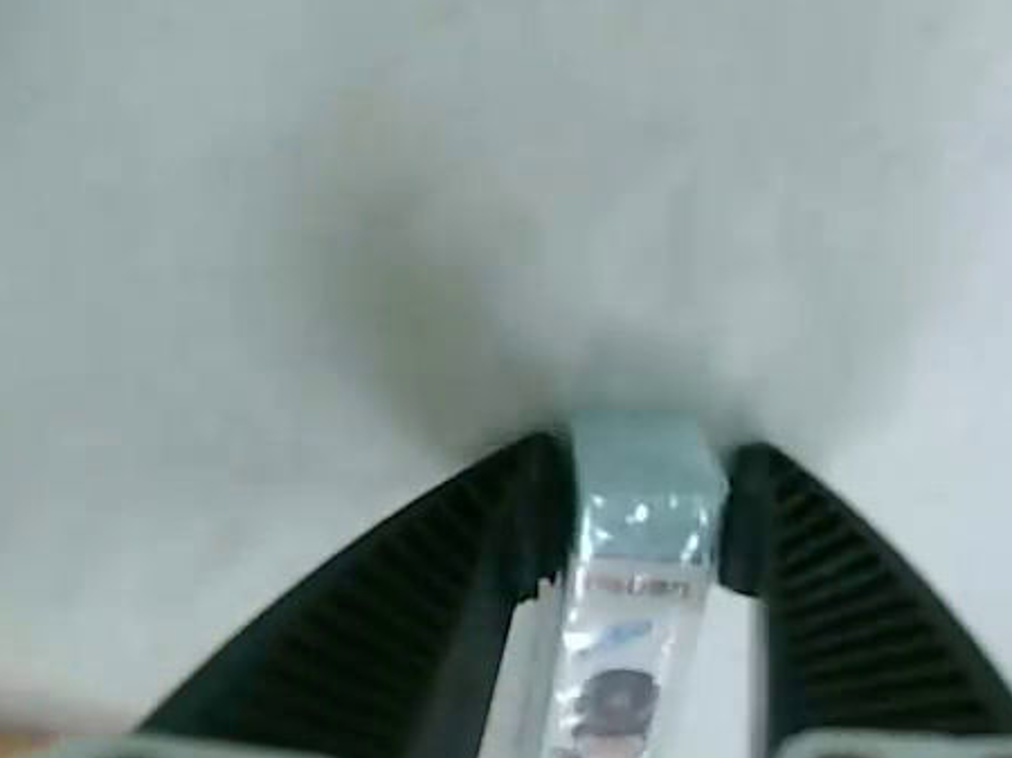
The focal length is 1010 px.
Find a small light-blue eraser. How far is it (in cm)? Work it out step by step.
Location: (633, 574)
Edges: (557, 619), (697, 642)
Size in the image = sqrt((697 - 557)^2 + (642 - 619)^2) = 142 px
Actual size ≈ 1.7 cm
Depth = focal length * actual size / size in the image = 1010 * 1.7 / 142 = 12.1 cm
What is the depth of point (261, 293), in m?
0.115
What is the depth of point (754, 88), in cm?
11.0
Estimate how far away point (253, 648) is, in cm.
9.2
